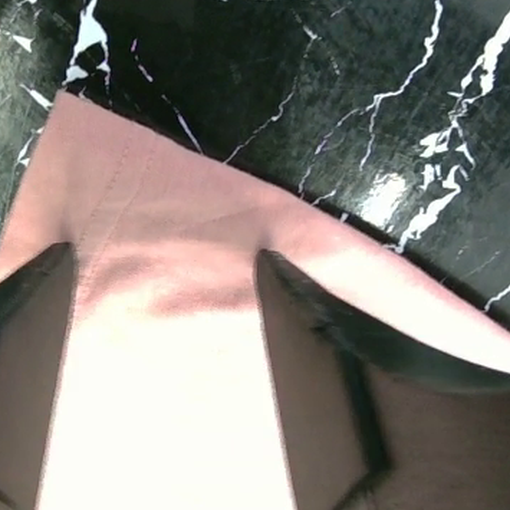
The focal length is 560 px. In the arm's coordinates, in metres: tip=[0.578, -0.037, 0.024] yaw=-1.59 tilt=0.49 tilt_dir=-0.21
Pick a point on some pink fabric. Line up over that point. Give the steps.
Pink fabric: at (165, 430)
Spot straight below the gripper: (164, 254)
Gap right in the picture ~ 0.001 m
Gap up in the picture ~ -0.065 m
Picture right, in the arm's axes = (cos(yaw), sin(yaw)) = (cos(-1.59), sin(-1.59)) = (-0.019, -1.000)
Picture up, in the arm's axes = (-sin(yaw), cos(yaw)) = (1.000, -0.019)
Move = gap right * picture right + gap up * picture up = 0.001 * (-0.019, -1.000) + (-0.065) * (1.000, -0.019) = (-0.065, 0.000) m
Goal = tip + move = (0.578, -0.037) + (-0.065, 0.000) = (0.513, -0.037) m
Distance to move = sqrt((-0.065)**2 + 0.000**2) = 0.065 m
Lined up before the move (within 0.02 m)? 0.065 >= 0.02, so no
